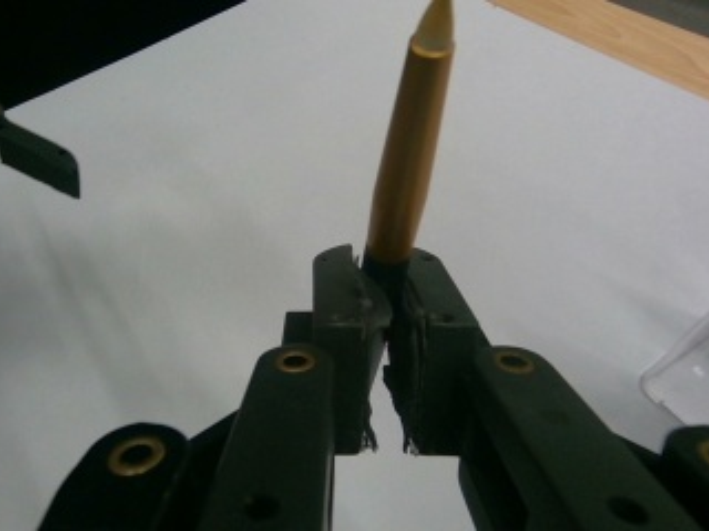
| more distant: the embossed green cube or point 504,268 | not visible |
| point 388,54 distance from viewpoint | 41.6 centimeters |
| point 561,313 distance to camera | 26.4 centimeters |
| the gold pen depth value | 7.7 centimeters |
